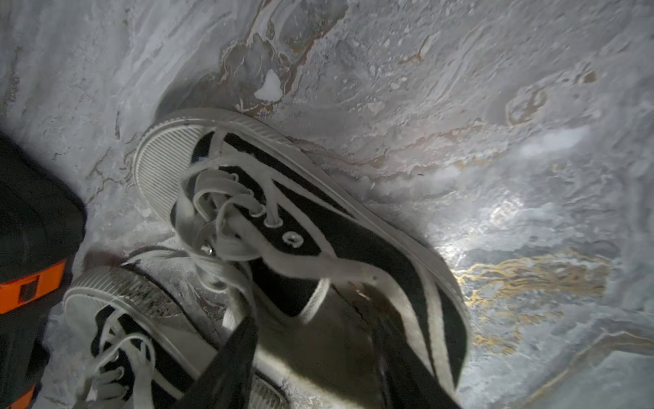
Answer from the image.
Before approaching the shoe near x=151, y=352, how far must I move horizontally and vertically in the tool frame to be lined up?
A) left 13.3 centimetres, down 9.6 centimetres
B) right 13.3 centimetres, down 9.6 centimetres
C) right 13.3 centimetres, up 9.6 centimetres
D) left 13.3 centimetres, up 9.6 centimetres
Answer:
A)
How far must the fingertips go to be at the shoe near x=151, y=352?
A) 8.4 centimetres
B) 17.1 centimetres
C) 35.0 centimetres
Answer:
B)
